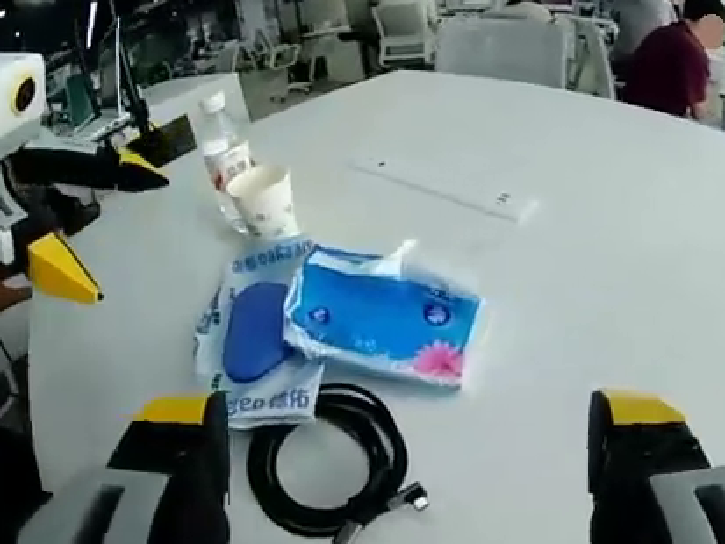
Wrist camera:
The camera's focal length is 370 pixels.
### Which way should the wrist shift in the image, right or left, to go from hovering above the blue tissue pack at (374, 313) to hovering above the paper cup?
left

### Of the blue tissue pack or the paper cup, which would a left-moving sweep hit last?
the paper cup

### If this image loads line by line from the bottom up, which of the blue tissue pack or the paper cup appears on screen first?
the blue tissue pack

### If this photo were rotated 180 degrees, which would then sit nearer the top edge, the blue tissue pack or the paper cup?
the blue tissue pack

